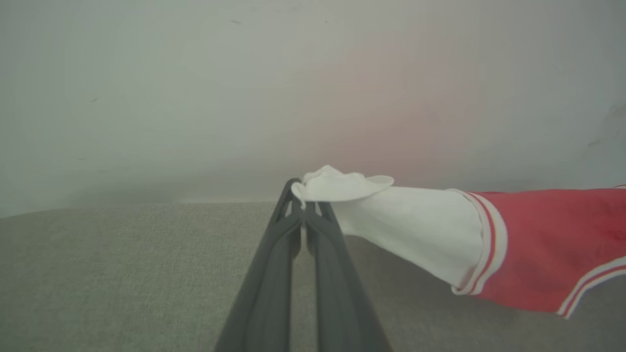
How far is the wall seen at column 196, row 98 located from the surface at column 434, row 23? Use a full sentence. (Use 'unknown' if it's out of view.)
Taking depth into account, the wall seen at column 196, row 98 and the surface at column 434, row 23 are 32.1 centimeters apart.

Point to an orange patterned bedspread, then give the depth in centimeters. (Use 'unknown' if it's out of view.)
unknown

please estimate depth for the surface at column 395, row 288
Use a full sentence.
From the viewpoint of this photo, the surface at column 395, row 288 is 20.0 centimeters away.

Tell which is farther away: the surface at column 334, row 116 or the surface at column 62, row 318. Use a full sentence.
Of the surface at column 334, row 116 and the surface at column 62, row 318, the more distant from the viewpoint is the surface at column 334, row 116.

